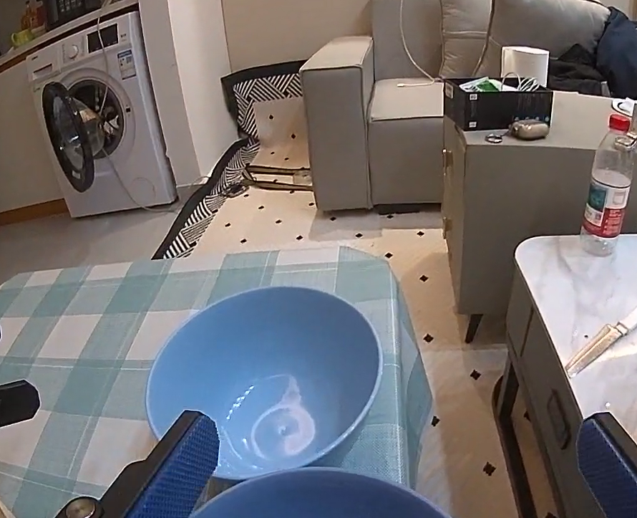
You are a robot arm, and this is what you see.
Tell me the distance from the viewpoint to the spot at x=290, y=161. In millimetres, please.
It's 1992 mm away.

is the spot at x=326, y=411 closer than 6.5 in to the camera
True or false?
False

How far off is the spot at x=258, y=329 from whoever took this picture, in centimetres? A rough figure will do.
36 cm, roughly.

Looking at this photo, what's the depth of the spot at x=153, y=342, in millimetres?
The camera is 455 mm from the spot at x=153, y=342.

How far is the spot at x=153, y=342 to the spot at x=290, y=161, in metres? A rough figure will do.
Estimated: 1.63 m.

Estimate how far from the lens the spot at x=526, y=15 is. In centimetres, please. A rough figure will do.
The spot at x=526, y=15 sits about 114 cm away.

